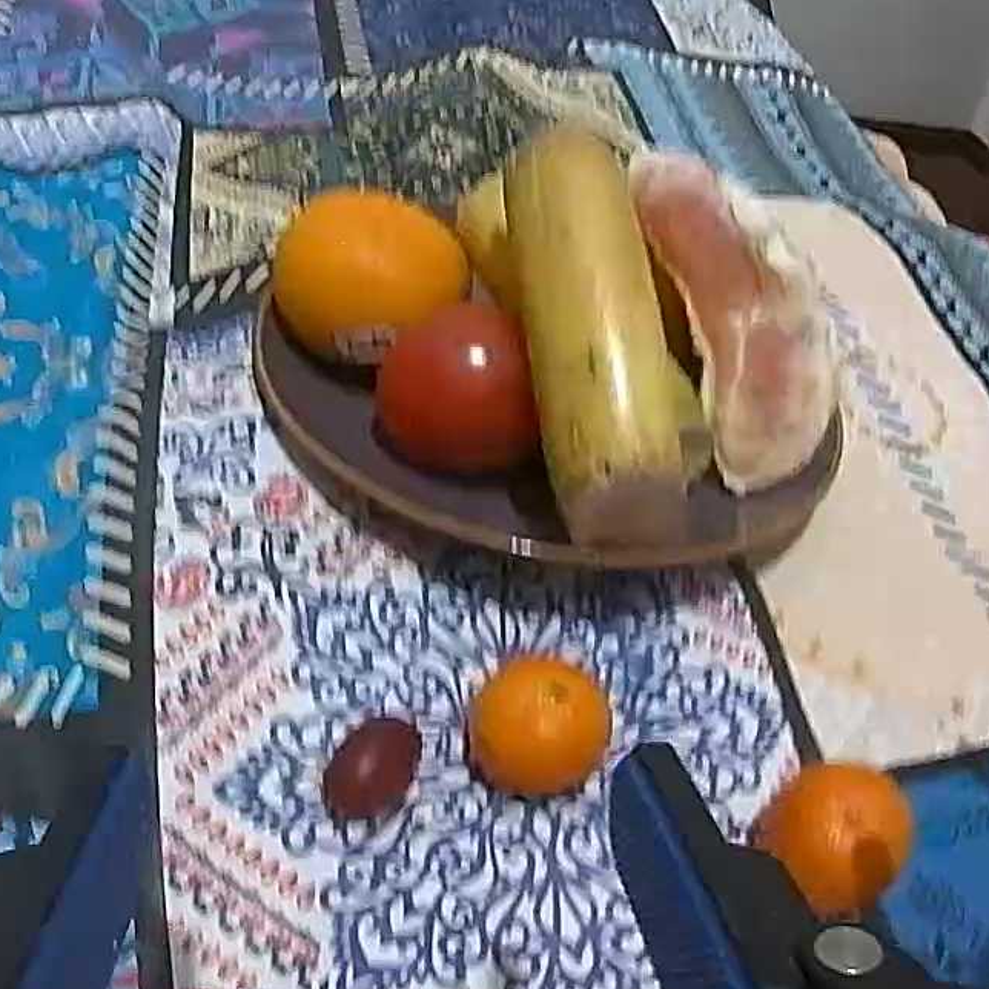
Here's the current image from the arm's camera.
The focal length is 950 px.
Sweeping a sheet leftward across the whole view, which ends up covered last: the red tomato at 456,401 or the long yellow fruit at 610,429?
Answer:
The red tomato.
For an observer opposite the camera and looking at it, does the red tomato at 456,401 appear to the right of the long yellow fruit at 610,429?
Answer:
Yes.
